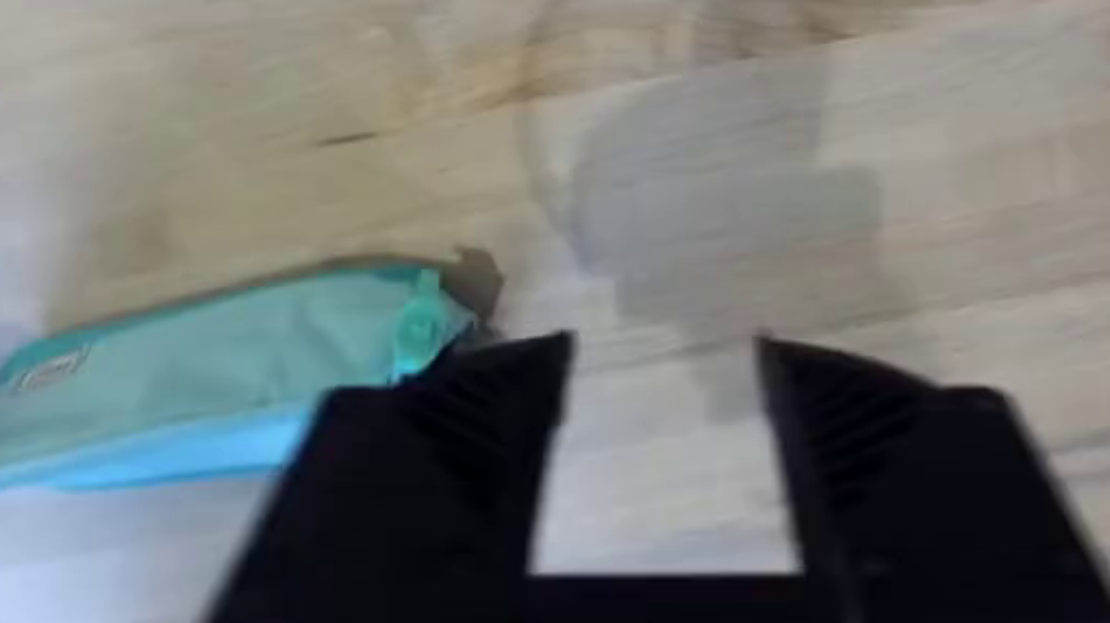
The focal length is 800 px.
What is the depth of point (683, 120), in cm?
36.7
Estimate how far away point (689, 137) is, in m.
0.368
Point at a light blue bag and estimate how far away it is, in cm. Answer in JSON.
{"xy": [172, 393], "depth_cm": 31.5}
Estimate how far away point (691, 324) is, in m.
0.390
